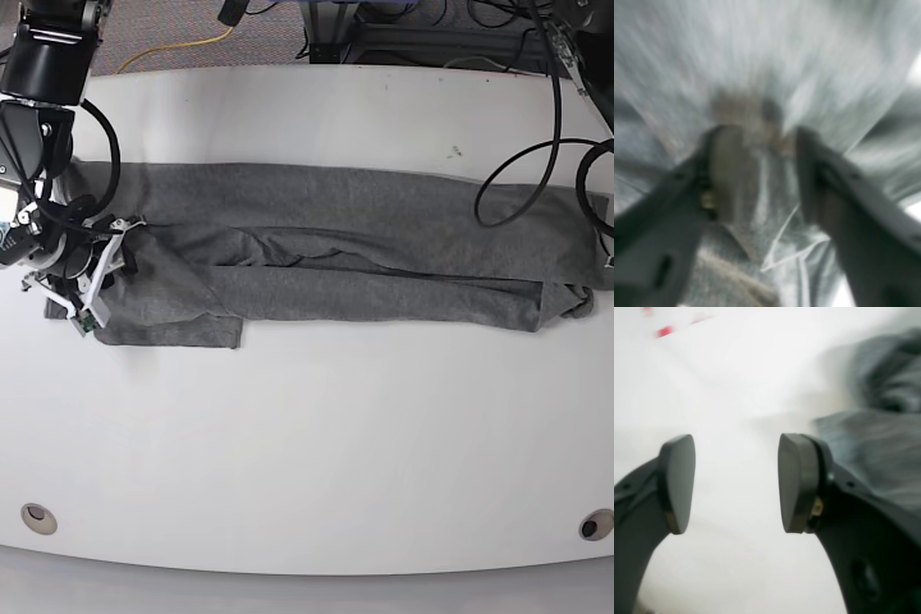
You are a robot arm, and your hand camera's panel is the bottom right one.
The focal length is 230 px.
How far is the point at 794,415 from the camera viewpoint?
0.699 ft

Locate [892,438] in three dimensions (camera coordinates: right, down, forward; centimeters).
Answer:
(9.3, -1.7, 18.6)

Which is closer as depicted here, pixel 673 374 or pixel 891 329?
pixel 891 329

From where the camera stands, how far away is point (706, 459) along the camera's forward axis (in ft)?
0.850

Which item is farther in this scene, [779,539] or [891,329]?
[779,539]

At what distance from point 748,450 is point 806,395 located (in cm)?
7.7

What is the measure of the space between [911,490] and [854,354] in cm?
11.5

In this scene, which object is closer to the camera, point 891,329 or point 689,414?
point 891,329

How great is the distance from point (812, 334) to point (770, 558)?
0.728 feet

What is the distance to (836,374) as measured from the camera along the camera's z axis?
0.196 metres

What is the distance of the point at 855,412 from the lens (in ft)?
0.634

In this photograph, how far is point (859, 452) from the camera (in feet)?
0.652

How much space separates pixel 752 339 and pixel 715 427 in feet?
0.300

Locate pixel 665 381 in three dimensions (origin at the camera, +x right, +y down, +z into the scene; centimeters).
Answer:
(-11.9, -9.1, 25.8)

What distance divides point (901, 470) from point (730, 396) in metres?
0.162

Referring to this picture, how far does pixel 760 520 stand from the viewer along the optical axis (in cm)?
25.1

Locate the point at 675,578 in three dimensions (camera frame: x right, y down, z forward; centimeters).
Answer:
(-13.7, 17.5, 32.7)

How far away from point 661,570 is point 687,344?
0.317 m

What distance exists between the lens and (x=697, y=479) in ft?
0.887

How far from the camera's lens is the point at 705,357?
23.3 cm

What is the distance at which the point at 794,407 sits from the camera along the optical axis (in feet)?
0.695
